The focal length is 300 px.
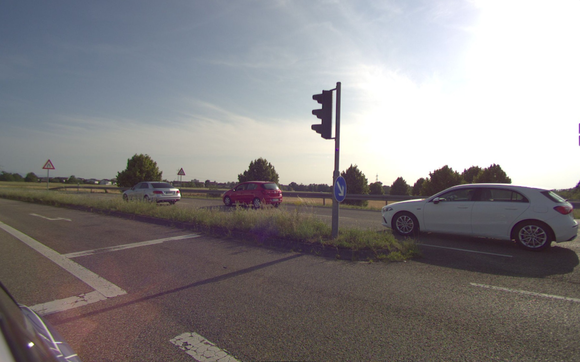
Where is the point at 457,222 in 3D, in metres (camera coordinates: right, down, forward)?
(4.30, 1.03, 7.54)

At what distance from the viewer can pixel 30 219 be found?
1199 centimetres

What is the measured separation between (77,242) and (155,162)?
38.3 meters

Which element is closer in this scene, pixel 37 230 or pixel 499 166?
pixel 37 230

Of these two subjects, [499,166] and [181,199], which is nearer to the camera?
[181,199]

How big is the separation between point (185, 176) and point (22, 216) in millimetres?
17509

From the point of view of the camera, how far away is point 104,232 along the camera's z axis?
29.1ft

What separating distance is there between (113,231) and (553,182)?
37.2 feet

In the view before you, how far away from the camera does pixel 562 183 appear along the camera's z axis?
262 inches

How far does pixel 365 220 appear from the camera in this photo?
11719mm

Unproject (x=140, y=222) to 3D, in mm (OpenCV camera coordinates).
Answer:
(-5251, 1510, 10944)

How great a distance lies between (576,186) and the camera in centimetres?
622

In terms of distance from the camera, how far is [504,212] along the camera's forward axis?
22.2ft

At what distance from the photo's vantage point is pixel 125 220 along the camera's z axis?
38.2 feet

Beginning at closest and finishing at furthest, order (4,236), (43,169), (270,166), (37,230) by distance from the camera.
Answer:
(4,236)
(37,230)
(43,169)
(270,166)

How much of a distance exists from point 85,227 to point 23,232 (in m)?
1.54

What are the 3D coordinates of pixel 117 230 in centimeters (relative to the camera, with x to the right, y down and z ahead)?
(-501, 148, 901)

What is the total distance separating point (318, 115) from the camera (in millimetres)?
7509

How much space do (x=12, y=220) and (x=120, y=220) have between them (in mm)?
4065

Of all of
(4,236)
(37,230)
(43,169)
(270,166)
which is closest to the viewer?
(4,236)

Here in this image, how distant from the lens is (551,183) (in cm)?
650

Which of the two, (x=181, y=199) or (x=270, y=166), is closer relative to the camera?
(x=181, y=199)

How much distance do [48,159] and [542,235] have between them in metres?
28.1
